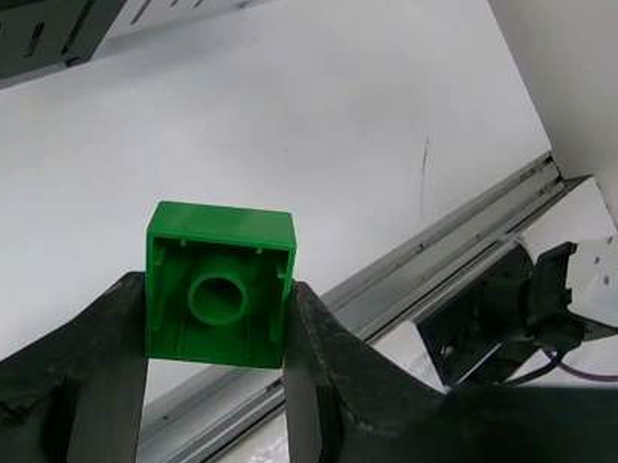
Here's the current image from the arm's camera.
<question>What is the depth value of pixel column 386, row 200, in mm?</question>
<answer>Around 632 millimeters.</answer>
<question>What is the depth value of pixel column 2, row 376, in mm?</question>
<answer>Around 79 millimeters.</answer>
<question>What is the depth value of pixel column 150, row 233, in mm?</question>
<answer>Around 125 millimeters.</answer>
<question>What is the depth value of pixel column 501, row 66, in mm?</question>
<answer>Around 789 millimeters.</answer>
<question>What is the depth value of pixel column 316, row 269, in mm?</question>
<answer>Around 561 millimeters.</answer>
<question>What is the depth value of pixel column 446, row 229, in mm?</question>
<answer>Around 686 millimeters.</answer>
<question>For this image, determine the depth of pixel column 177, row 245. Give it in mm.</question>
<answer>Around 136 millimeters.</answer>
